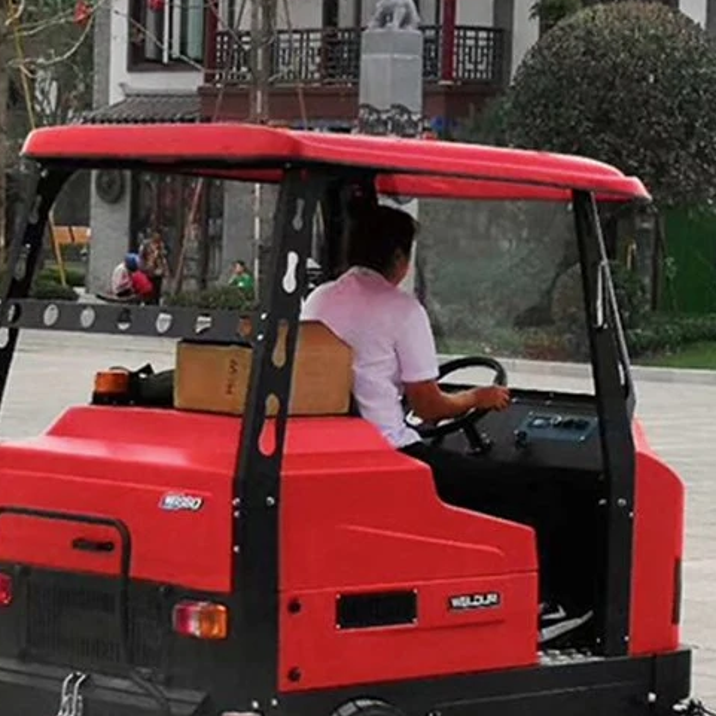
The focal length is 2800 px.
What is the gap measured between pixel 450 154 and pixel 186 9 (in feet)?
141

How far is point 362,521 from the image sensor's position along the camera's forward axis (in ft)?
23.9

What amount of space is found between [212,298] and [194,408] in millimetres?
26107

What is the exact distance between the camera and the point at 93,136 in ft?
25.3

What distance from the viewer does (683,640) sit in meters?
11.0

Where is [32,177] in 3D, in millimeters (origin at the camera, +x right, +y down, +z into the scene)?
(-962, -532, 8248)

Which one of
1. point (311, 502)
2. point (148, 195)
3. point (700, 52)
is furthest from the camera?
point (148, 195)

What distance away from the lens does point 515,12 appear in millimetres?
44377

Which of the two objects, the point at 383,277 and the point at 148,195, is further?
the point at 148,195

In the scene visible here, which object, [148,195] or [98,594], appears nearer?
[98,594]

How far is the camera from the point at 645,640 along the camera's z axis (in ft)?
26.6

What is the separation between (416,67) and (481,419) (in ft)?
82.9

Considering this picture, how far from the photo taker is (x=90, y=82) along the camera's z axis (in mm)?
63226

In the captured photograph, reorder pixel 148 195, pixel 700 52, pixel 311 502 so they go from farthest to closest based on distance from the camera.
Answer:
pixel 148 195 → pixel 700 52 → pixel 311 502

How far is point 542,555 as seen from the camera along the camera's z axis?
27.3ft

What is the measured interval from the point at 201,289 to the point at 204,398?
26.1 metres

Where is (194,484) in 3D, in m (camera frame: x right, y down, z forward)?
(-0.42, 0.32, 7.09)

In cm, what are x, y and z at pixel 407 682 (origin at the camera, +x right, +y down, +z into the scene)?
(13, 86, 742)

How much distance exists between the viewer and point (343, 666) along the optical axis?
7246 millimetres

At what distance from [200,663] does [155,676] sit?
0.18 m

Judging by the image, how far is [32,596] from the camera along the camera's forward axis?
296 inches

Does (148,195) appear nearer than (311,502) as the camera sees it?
No

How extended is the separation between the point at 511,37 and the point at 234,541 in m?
37.9
